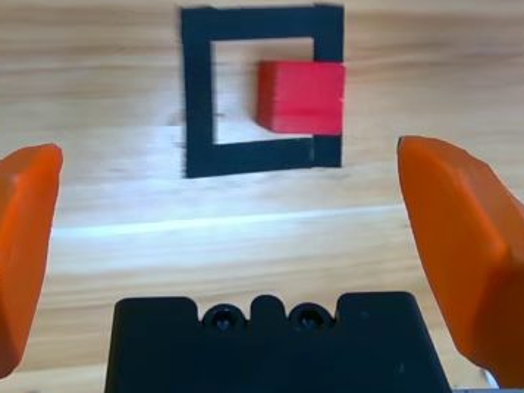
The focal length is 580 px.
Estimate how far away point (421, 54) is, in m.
0.36
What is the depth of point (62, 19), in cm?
33.2
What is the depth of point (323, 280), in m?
0.38
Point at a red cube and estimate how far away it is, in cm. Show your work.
Location: (300, 93)
Edge pixels: (299, 132), (302, 62)
Size in the image = sqrt((302 - 299)^2 + (132 - 62)^2) = 70 px
Physical size: about 3.9 cm
Depth = focal length * physical size / size in the image = 580 * 3.9 / 70 = 32.3 cm
